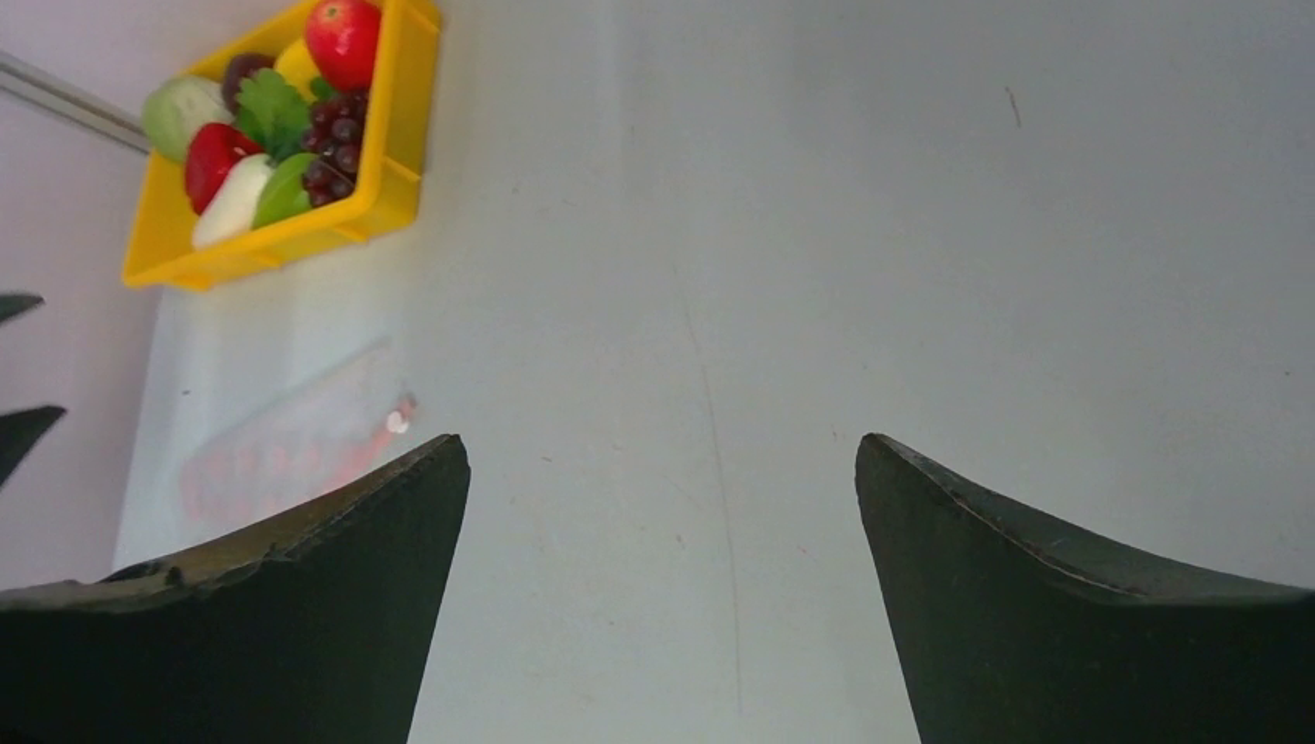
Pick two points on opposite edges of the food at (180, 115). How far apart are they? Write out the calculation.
Physical span ~ 9.1 cm
Endpoints: (150, 140), (217, 85)
Span in the image = sqrt((217 - 150)**2 + (140 - 85)**2) = 87 px
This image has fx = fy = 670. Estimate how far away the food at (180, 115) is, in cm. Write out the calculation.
Distance = focal length * physical span / span in the image = 670 * 9.1 / 87 = 70.1 cm
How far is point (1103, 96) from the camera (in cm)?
32.5
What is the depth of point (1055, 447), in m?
0.301
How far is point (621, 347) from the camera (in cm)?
43.0
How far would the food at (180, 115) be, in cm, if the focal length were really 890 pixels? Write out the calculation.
Distance = focal length * physical span / span in the image = 890 * 9.1 / 87 = 93.1 cm
